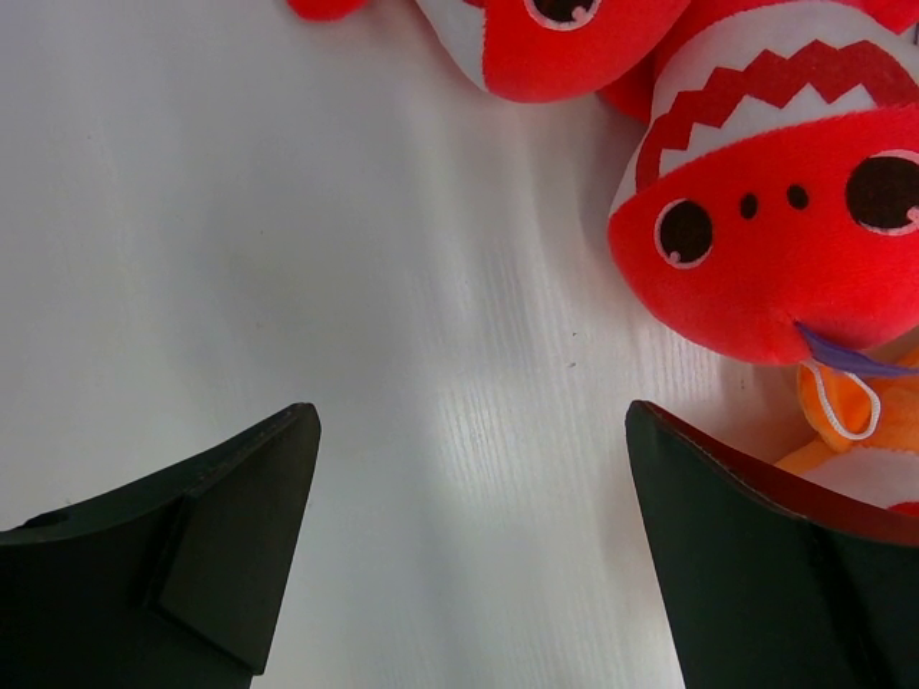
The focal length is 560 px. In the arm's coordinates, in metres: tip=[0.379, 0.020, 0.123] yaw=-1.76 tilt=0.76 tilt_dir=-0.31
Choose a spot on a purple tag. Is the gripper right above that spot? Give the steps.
Purple tag: at (830, 355)
Spot straight below the gripper: (448, 361)
Offset right in the image ≈ 0.118 m
Offset up in the image ≈ 0.011 m
Image right, in the arm's axes = (cos(yaw), sin(yaw)) = (cos(-1.76), sin(-1.76)) = (-0.188, -0.982)
Image up, in the arm's axes = (-sin(yaw), cos(yaw)) = (0.982, -0.188)
Move = offset right · image right + offset up · image up = 0.118 · (-0.188, -0.982) + 0.011 · (0.982, -0.188) = (-0.011, -0.118) m
Goal = tip + move = (0.379, 0.020) + (-0.011, -0.118) = (0.368, -0.098) m
Distance to move = √((-0.011)² + (-0.118)²) = 0.119 m
Lined up (within 0.02 m)? 0.119 ≥ 0.02, so no
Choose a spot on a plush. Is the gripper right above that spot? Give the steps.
Plush: at (527, 50)
Spot straight below the gripper: (448, 361)
Offset right in the image ≈ 0.024 m
Offset up in the image ≈ 0.109 m
Image right, in the arm's axes = (cos(yaw), sin(yaw)) = (cos(-1.76), sin(-1.76)) = (-0.188, -0.982)
Image up, in the arm's axes = (-sin(yaw), cos(yaw)) = (0.982, -0.188)
Move = offset right · image right + offset up · image up = 0.024 · (-0.188, -0.982) + 0.109 · (0.982, -0.188) = (0.103, -0.044) m
Goal = tip + move = (0.379, 0.020) + (0.103, -0.044) = (0.482, -0.024) m
Distance to move = √(0.103² + (-0.044)²) = 0.112 m
Lined up (within 0.02 m)? 0.112 ≥ 0.02, so no
